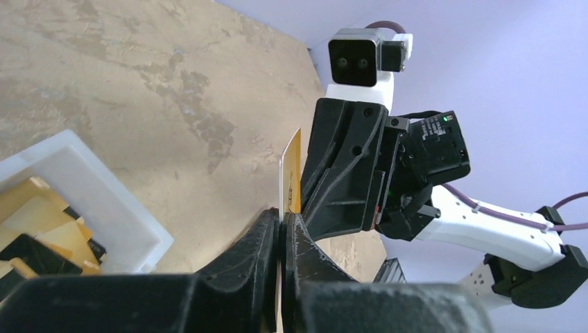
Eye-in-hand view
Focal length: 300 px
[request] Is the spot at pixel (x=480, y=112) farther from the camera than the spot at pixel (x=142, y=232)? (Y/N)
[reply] Y
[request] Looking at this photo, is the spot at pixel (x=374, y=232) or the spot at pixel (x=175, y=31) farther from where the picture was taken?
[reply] the spot at pixel (x=374, y=232)
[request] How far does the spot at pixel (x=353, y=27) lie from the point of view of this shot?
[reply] approximately 0.915 meters
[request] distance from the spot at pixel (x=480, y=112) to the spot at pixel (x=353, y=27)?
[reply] approximately 0.444 meters
